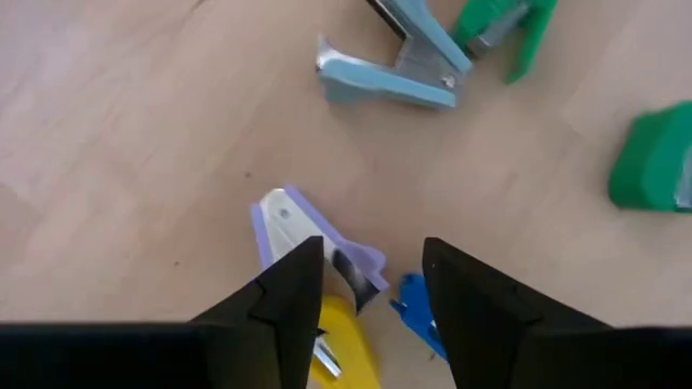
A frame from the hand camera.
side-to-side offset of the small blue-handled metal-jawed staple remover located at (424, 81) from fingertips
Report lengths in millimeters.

18 mm to the right

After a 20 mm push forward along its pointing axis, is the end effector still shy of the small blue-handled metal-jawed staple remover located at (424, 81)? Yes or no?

yes

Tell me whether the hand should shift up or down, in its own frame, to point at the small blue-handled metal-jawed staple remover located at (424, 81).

up

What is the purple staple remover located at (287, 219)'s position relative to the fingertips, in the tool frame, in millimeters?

32 mm to the left; 1 mm up; 23 mm forward

